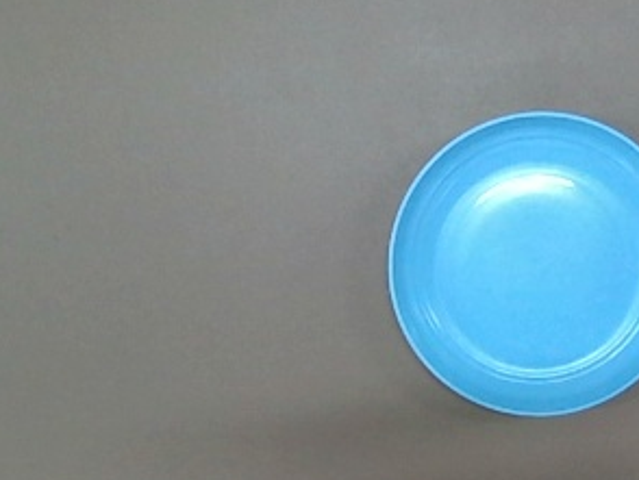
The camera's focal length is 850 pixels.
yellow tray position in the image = Not visible
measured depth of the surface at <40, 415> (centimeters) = 61.7
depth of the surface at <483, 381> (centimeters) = 54.9
